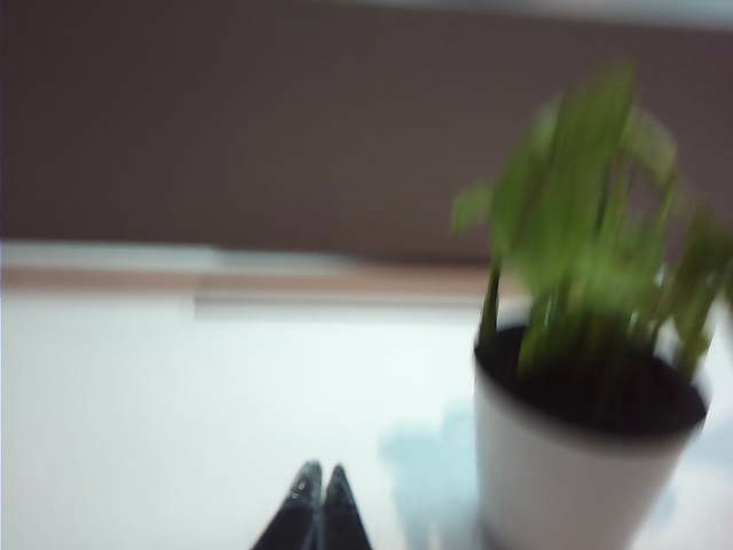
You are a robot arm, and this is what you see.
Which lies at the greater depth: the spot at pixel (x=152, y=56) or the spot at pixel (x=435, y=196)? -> spot at pixel (x=435, y=196)
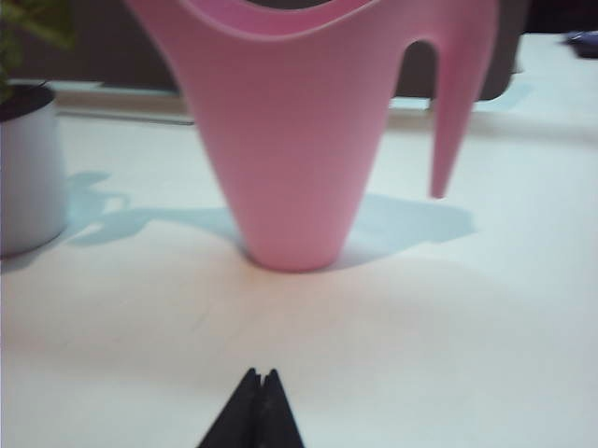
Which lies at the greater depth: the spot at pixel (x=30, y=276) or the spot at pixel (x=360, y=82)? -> spot at pixel (x=30, y=276)
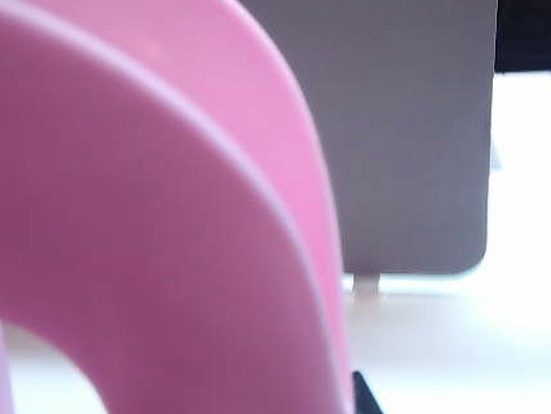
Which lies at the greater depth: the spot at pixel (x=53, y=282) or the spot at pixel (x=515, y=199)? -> spot at pixel (x=515, y=199)
